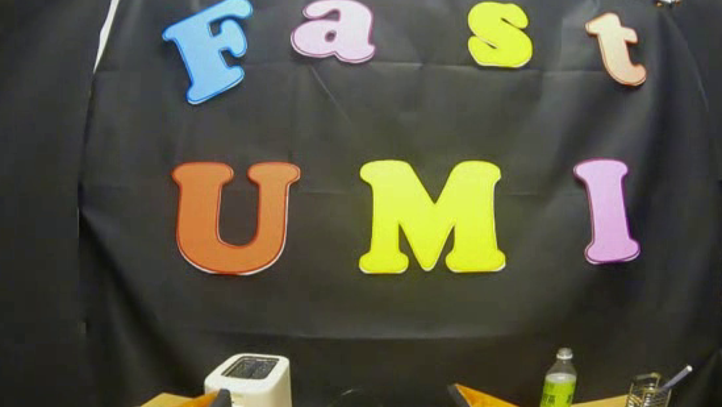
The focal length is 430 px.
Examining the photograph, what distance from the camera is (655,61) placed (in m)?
0.932

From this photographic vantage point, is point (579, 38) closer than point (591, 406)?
No

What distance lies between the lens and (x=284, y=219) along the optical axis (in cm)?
98.6

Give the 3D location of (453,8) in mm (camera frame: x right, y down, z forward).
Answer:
(263, -621, 1049)

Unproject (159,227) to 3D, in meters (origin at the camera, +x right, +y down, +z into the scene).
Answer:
(-0.510, 0.067, 0.981)

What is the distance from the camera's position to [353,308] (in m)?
0.968

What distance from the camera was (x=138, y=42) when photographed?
3.437ft

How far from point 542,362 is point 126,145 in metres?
1.262

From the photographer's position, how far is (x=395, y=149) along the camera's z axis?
1018mm

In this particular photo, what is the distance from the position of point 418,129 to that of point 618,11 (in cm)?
82.3

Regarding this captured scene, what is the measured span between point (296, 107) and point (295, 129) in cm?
6.7

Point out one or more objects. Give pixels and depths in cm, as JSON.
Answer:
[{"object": "green bottle", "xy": [558, 387], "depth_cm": 60.3}, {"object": "white toaster", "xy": [249, 387], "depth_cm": 62.1}, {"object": "metal utensil holder", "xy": [649, 398], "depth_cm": 60.2}]

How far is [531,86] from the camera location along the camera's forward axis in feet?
3.391

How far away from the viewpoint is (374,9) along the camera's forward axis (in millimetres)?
1052

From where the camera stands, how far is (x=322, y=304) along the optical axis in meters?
0.969

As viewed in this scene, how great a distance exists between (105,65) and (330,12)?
69.1 cm

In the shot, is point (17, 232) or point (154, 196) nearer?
point (17, 232)
